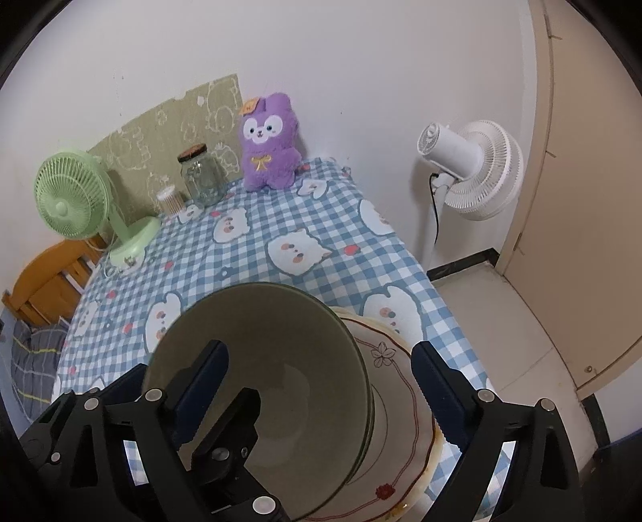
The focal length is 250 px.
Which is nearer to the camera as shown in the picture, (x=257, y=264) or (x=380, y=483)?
(x=380, y=483)

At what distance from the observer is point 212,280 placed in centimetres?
34.6

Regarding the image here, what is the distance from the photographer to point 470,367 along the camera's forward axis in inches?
7.83

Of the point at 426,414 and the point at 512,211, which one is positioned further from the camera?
the point at 512,211

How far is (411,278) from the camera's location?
28.9cm

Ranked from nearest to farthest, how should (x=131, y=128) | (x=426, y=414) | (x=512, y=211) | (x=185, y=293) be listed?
(x=426, y=414), (x=185, y=293), (x=131, y=128), (x=512, y=211)

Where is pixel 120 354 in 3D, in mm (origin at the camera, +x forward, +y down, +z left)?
(275, 120, 304)

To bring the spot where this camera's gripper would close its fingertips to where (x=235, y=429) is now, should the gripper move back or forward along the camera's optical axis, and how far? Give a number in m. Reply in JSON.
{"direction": "back", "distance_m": 0.046}

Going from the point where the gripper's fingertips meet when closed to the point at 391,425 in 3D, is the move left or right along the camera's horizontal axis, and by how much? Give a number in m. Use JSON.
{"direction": "right", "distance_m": 0.051}

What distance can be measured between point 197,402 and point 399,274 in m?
0.269

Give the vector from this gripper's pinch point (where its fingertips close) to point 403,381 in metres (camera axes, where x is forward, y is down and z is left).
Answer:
(0.034, 0.041, -0.061)

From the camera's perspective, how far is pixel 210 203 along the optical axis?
0.512 m

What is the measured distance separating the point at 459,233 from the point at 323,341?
1.083 meters

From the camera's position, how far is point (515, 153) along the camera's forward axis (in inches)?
14.98

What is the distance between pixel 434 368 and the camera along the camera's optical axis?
8.5cm

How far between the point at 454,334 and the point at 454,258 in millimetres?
1018

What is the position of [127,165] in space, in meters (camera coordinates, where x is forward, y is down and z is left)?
(0.447, -0.287, 0.494)

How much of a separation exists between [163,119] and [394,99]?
587 millimetres

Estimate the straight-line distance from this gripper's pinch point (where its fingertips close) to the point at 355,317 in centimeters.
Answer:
9.2

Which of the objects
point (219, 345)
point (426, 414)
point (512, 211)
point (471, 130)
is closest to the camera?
point (219, 345)

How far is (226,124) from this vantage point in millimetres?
475

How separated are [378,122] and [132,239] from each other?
699mm

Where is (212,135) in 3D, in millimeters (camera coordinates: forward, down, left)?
(483, -338, 256)

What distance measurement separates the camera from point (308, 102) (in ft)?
1.599

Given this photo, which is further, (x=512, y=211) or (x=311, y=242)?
(x=512, y=211)

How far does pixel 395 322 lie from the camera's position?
0.827 feet

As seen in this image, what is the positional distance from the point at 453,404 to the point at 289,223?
14.93 inches
